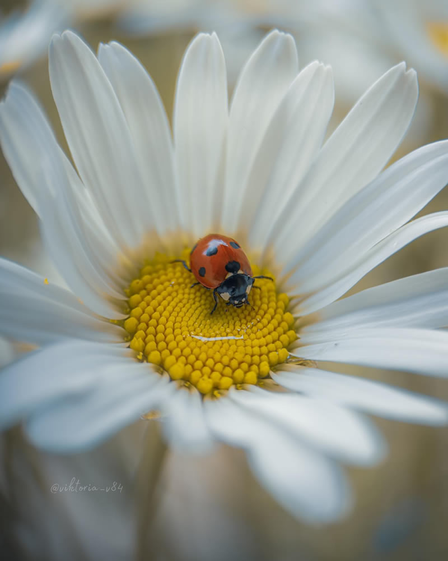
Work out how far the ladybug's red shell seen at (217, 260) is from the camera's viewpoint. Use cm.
7.2 centimetres.
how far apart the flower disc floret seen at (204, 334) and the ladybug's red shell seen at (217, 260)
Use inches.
0.3 inches.
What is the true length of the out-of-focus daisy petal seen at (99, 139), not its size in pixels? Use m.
0.020 metres.
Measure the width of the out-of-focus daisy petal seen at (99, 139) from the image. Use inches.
0.2 inches.
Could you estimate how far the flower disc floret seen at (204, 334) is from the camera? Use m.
0.072 metres.
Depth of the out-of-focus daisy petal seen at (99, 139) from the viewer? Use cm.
6.9 centimetres.
